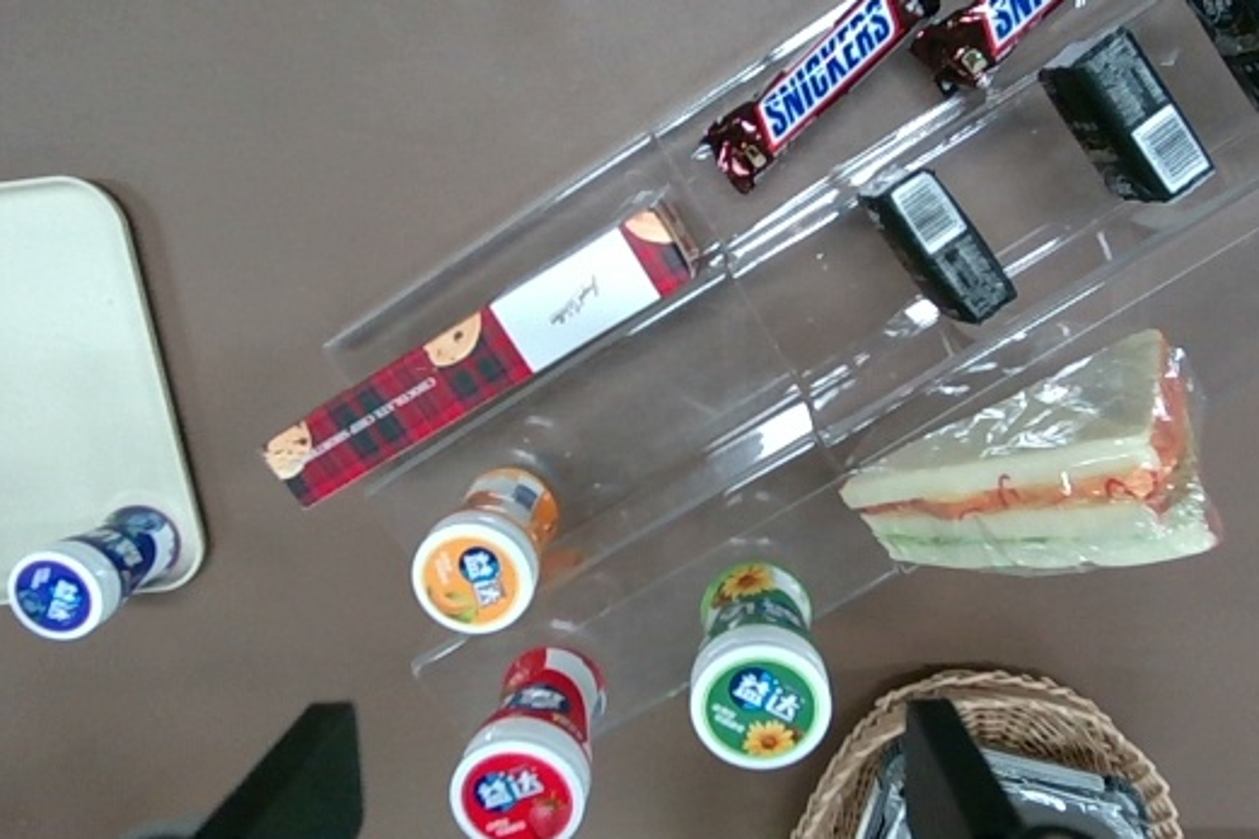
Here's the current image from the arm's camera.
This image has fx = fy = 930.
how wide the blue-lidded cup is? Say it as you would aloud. Two inches.
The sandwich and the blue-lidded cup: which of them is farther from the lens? The blue-lidded cup.
